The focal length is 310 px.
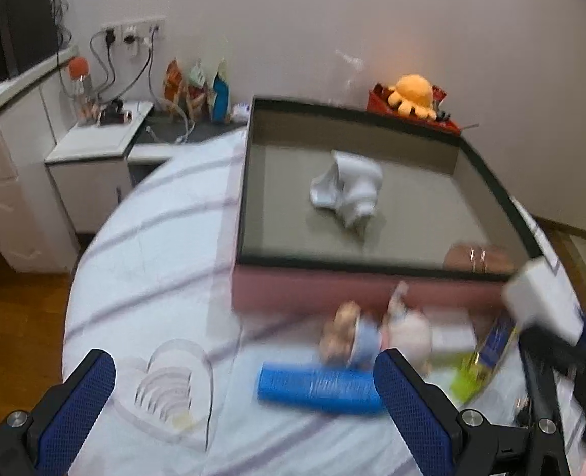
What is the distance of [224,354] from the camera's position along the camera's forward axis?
18.4 cm

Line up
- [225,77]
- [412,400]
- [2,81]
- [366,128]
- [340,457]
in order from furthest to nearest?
[225,77] → [2,81] → [366,128] → [340,457] → [412,400]

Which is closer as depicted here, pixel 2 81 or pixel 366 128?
pixel 366 128

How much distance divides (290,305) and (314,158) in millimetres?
203

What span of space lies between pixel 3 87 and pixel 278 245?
36.93 inches

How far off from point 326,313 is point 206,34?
1.095 metres

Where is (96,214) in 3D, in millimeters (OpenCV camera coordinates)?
(-701, -98, 966)

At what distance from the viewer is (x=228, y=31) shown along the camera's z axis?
91.9 centimetres

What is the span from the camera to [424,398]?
0.078 m

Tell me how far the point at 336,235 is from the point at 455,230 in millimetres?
147

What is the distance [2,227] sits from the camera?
2.404 feet

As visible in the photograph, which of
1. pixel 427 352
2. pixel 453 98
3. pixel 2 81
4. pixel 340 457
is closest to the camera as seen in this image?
pixel 340 457

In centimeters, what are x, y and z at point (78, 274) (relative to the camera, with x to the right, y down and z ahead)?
(-17.2, 2.8, 20.8)

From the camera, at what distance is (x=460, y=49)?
98.3 cm

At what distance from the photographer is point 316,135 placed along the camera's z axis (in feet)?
1.194

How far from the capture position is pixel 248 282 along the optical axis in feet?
0.618

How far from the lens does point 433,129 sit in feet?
1.191

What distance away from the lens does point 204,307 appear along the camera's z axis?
20.4 cm

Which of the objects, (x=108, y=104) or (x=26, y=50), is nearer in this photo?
(x=26, y=50)

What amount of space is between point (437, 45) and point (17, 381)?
6.493 feet

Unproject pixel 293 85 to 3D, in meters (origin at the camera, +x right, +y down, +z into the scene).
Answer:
(0.019, -0.583, 1.096)

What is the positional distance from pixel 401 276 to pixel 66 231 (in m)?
1.186
